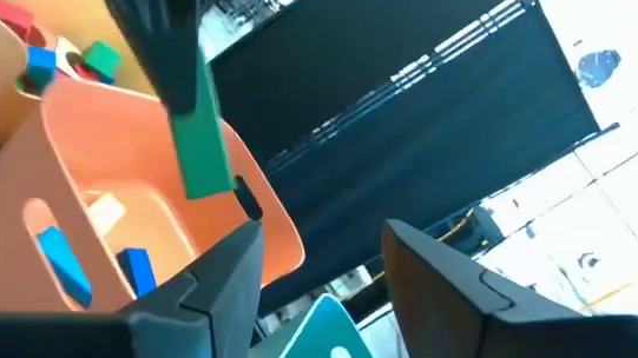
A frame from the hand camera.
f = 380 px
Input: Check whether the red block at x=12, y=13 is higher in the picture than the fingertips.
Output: yes
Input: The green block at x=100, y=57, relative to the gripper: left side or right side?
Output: left
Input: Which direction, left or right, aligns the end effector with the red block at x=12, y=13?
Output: left
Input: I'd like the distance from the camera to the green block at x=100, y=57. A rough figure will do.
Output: 16 inches
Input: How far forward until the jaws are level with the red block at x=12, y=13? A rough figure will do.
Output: 10 inches
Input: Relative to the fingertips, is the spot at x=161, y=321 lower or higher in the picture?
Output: lower
